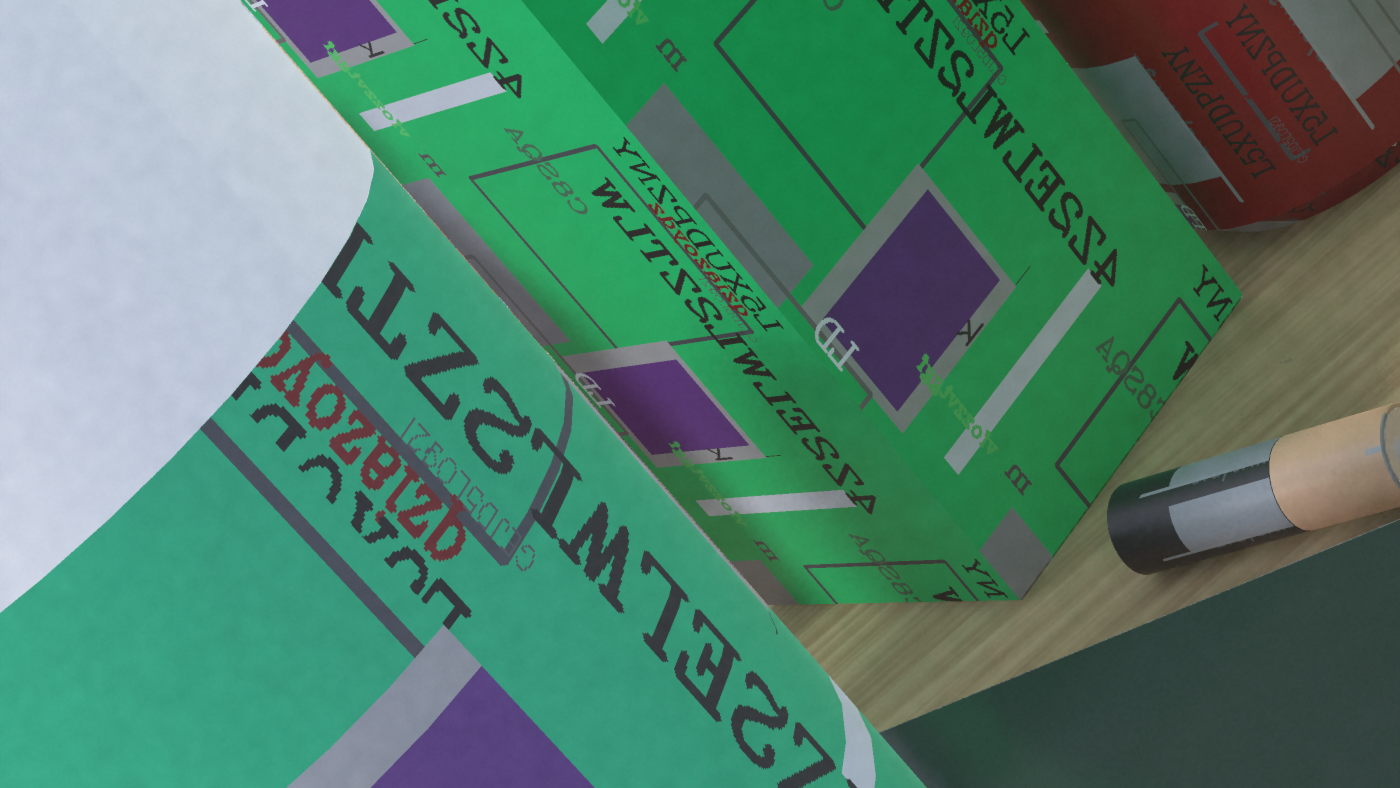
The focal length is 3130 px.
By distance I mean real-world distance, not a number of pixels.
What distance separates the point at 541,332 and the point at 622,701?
0.769 feet

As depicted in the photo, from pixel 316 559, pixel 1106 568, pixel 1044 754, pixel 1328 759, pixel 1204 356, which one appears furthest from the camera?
pixel 1204 356

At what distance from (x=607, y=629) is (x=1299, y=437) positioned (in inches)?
6.98

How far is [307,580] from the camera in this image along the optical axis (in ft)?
0.913

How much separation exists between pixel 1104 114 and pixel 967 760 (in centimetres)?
11.8

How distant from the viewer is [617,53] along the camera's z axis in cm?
45.9

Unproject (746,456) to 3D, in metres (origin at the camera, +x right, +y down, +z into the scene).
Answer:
(0.008, 0.010, 0.515)

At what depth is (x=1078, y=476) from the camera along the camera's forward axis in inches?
19.76

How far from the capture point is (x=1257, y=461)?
1.476 ft

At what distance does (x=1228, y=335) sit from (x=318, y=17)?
15.8 cm

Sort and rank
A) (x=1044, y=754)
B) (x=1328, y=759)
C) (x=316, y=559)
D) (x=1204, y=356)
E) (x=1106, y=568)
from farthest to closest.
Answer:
1. (x=1204, y=356)
2. (x=1106, y=568)
3. (x=1044, y=754)
4. (x=1328, y=759)
5. (x=316, y=559)

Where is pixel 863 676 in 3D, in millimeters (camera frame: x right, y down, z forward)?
(27, 46, 510)

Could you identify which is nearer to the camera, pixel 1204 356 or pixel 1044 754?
pixel 1044 754

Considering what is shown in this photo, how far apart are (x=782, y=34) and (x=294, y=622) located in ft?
0.713

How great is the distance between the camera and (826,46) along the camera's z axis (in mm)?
480

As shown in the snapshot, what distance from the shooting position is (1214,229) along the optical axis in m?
0.537

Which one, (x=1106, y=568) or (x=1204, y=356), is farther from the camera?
(x=1204, y=356)

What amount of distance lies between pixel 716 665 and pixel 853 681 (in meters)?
0.205

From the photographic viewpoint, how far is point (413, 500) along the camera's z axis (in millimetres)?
285

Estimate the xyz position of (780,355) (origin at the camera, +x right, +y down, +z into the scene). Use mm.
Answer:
(12, -6, 482)

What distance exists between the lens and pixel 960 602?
50.8 centimetres

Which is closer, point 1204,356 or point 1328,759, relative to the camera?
point 1328,759

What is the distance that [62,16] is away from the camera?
0.892 feet
